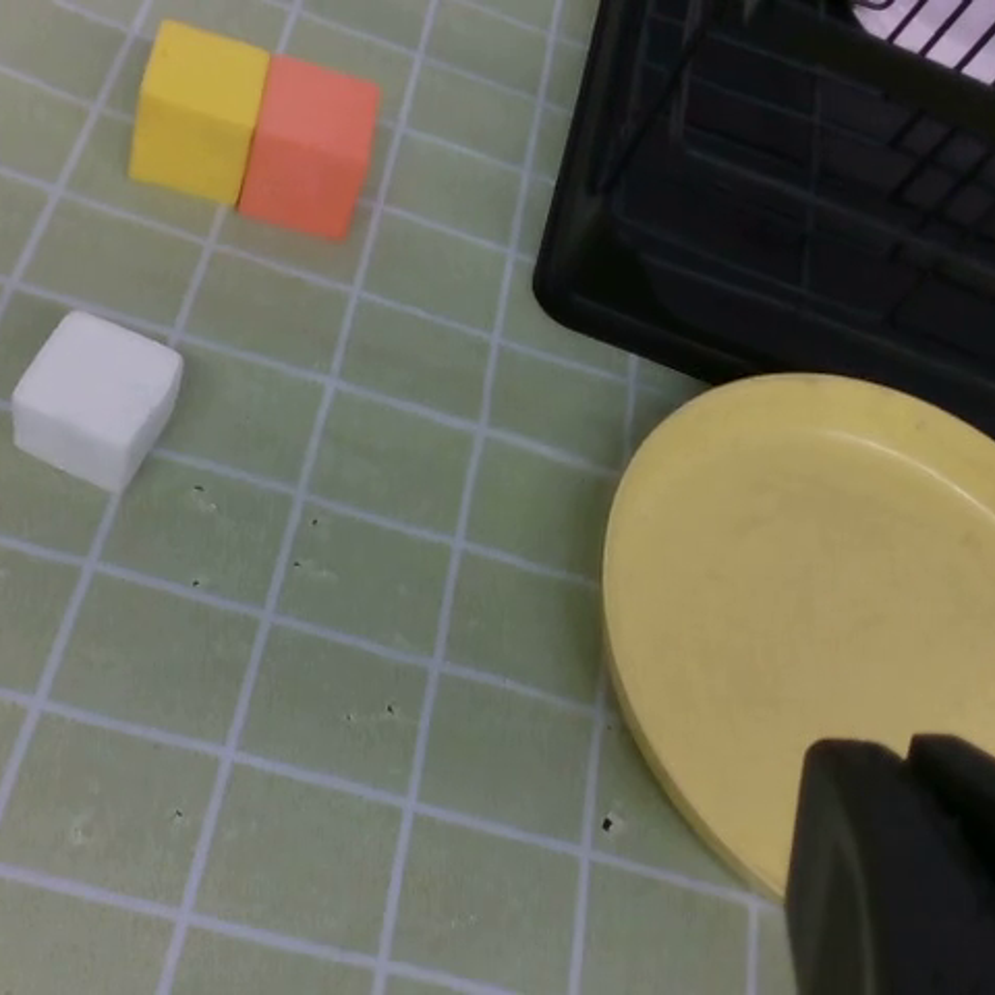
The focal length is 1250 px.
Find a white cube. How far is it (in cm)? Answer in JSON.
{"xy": [98, 399], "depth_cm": 33.5}
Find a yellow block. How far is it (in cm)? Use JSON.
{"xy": [197, 108], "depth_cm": 38.7}
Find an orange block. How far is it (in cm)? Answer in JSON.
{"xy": [309, 144], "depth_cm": 39.3}
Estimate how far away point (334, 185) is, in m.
0.403
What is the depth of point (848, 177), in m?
0.485
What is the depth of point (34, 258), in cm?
38.8
